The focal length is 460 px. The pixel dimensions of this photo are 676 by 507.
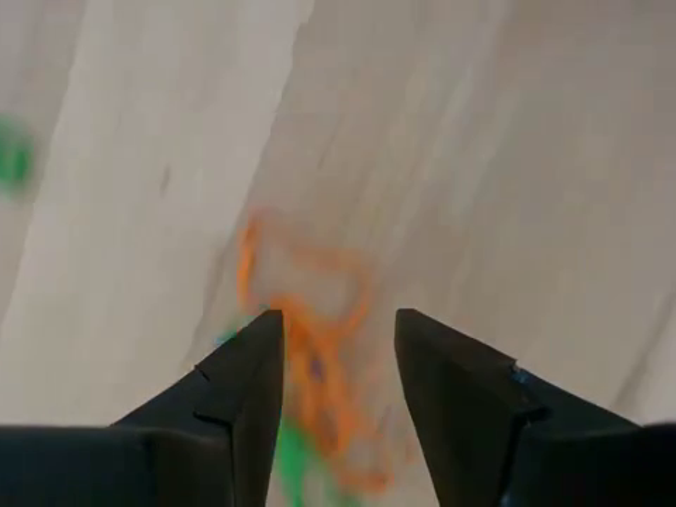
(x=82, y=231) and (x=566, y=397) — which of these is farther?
(x=82, y=231)

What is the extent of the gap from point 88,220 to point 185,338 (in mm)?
71

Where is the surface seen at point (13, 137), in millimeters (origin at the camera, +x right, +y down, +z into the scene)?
(-148, -53, 194)

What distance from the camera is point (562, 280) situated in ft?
0.68

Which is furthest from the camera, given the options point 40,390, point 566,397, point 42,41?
point 40,390

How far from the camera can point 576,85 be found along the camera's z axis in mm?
195

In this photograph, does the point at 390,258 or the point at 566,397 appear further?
the point at 390,258

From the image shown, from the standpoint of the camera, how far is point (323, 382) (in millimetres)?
210

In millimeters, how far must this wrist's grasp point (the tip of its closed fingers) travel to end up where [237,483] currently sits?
51

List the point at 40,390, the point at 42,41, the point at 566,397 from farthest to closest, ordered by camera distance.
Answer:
1. the point at 40,390
2. the point at 42,41
3. the point at 566,397

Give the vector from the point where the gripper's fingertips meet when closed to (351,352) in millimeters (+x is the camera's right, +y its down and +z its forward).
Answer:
(6, 25, 99)

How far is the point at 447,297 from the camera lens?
20.7cm

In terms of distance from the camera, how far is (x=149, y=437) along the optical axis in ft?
0.11

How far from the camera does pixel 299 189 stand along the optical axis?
0.20 meters

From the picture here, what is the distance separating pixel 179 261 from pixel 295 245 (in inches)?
2.11

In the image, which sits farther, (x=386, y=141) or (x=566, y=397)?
(x=386, y=141)

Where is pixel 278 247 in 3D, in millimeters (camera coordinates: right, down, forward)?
(-27, -3, 202)

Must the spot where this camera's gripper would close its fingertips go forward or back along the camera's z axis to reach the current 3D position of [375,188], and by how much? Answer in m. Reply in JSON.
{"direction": "forward", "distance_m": 0.090}

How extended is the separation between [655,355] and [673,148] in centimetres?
8.9

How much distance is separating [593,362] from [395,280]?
0.10 m

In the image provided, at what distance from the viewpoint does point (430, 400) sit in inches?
3.42

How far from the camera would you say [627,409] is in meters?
0.21

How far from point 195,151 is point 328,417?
13.6 cm

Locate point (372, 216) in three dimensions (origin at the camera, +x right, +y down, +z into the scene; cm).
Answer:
(1.4, -1.6, 20.1)

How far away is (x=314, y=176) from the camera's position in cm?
19.9

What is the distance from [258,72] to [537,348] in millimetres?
172

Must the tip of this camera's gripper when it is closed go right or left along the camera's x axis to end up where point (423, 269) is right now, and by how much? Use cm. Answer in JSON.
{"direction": "right", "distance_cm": 3.7}
